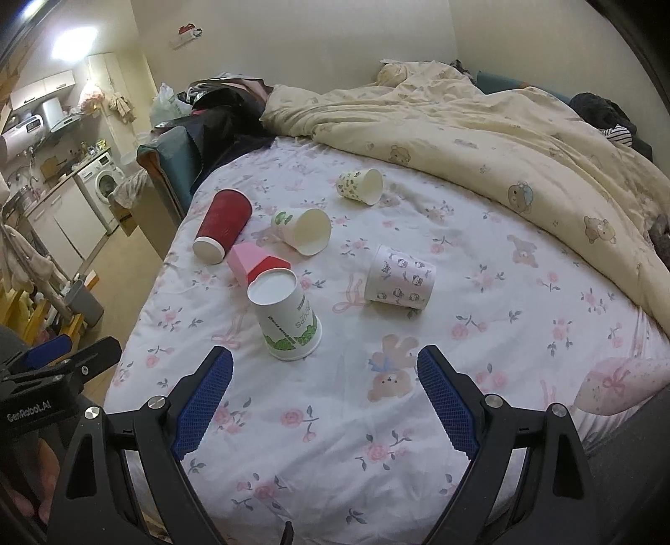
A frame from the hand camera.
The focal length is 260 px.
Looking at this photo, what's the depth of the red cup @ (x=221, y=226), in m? 0.41 metres.
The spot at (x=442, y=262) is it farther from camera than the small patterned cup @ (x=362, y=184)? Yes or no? No.
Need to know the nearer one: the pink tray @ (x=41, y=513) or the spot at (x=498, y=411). I'd need a view that shows the pink tray, and this one doesn't.
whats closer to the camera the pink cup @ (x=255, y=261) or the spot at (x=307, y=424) The spot at (x=307, y=424).
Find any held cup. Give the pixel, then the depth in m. I don't see any held cup in this image.
